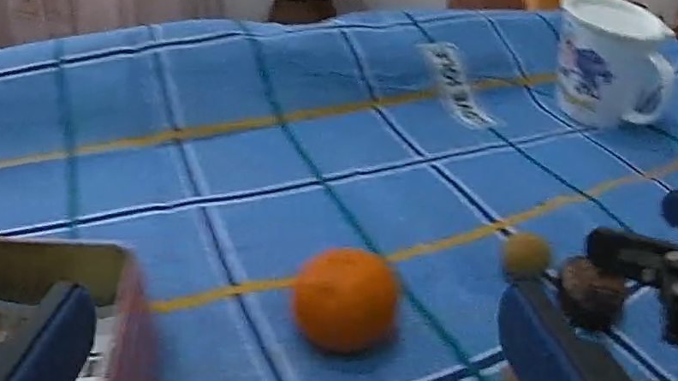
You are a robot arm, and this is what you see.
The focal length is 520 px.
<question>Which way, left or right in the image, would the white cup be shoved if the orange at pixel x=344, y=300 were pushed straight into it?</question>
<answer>Right.</answer>
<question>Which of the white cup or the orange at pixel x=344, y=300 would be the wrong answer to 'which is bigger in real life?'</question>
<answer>The orange.</answer>
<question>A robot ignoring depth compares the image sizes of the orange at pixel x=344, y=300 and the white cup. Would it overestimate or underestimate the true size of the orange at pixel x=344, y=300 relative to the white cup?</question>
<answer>Overestimate.</answer>
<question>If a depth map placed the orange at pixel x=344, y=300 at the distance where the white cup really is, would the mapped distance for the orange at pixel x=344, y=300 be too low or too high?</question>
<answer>Too high.</answer>
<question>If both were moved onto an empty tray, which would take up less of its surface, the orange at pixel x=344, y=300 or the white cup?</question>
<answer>The orange.</answer>
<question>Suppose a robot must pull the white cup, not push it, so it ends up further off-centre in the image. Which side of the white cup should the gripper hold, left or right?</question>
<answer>Right.</answer>
